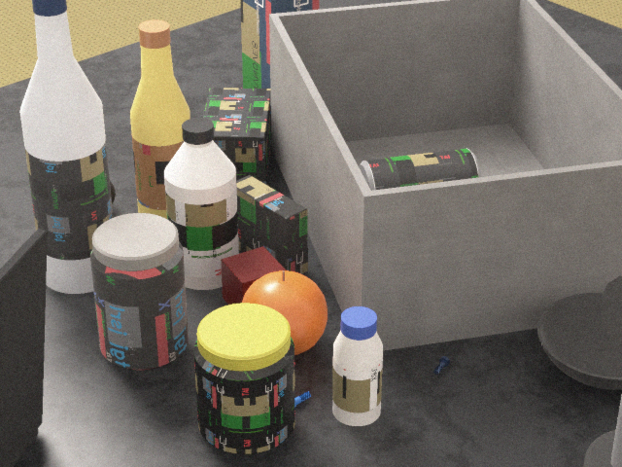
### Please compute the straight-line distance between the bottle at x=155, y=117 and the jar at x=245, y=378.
About 1.2 ft.

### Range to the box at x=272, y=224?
About 4.3 ft.

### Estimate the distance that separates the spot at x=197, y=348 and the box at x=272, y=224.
About 0.8 ft.

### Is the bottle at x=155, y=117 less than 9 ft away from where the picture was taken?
Yes.

